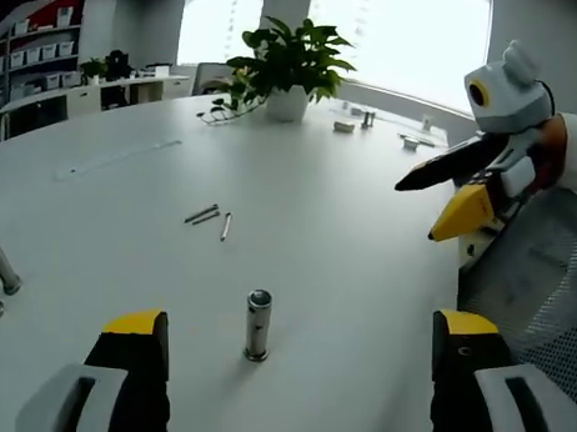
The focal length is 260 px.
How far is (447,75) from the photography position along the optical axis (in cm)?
175.6

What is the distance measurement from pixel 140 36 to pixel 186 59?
1.847 m

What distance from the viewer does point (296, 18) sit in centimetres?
216.4

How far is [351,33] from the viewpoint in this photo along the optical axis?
2.020 meters

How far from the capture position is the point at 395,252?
29.6 cm

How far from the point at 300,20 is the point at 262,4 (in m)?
0.576

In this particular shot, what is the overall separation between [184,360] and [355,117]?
3.986ft

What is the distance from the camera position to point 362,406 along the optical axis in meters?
0.140

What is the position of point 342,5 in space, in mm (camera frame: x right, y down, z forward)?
(517, -2030, 1923)

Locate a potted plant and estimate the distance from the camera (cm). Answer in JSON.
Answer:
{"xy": [289, 65], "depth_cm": 72.0}

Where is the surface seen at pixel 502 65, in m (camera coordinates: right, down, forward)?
(0.183, -0.125, 0.141)

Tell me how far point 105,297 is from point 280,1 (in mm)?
3087

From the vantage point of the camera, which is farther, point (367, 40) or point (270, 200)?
point (367, 40)

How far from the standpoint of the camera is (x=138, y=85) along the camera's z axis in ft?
9.347

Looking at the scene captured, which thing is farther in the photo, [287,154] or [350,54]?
[350,54]

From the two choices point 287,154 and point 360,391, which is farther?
point 287,154

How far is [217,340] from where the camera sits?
17.6 cm

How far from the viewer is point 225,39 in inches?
112.07
